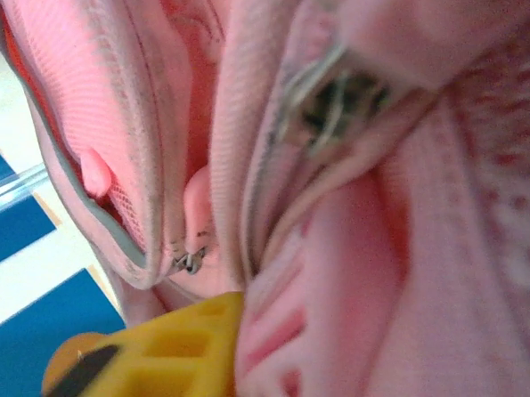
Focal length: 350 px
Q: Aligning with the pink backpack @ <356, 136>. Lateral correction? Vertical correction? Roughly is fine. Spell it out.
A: one centimetre right, five centimetres up
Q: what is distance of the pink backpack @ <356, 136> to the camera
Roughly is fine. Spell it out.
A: six centimetres
